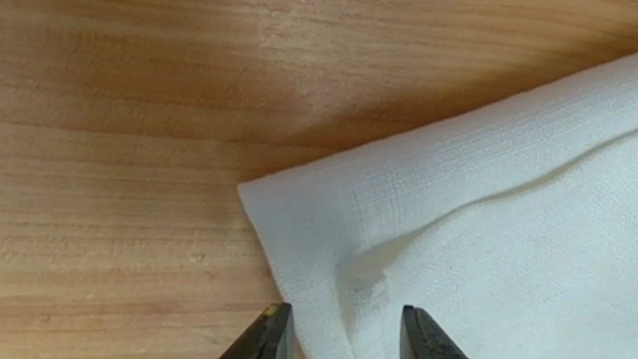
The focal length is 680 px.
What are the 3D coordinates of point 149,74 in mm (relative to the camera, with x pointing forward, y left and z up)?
(135, 33, 20)

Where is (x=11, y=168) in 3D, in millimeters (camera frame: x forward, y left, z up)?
(136, 60, 2)

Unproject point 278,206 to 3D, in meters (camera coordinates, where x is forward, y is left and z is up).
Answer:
(0.155, 0.009, -0.006)

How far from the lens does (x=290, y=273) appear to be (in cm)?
16.7

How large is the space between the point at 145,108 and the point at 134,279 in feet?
0.146

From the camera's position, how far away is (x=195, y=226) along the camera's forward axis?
0.158m

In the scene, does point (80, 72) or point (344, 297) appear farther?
point (344, 297)

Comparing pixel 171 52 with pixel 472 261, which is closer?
pixel 171 52

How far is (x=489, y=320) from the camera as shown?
0.676 feet

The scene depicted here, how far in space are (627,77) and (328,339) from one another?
0.339ft

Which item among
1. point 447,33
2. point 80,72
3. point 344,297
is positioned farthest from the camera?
point 344,297

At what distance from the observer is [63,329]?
6.36 inches

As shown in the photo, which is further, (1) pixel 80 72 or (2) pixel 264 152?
(2) pixel 264 152

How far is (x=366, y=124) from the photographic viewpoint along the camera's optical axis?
15.8cm

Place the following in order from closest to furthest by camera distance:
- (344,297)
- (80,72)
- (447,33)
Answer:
(80,72) → (447,33) → (344,297)

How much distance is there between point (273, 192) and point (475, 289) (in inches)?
2.98

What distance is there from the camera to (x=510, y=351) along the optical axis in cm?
21.9

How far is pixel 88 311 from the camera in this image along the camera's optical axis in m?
0.161

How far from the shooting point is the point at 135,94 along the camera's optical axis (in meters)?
0.136

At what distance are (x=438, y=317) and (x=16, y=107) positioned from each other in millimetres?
125

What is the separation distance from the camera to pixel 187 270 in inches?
6.47

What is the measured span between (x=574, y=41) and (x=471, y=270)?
0.221ft
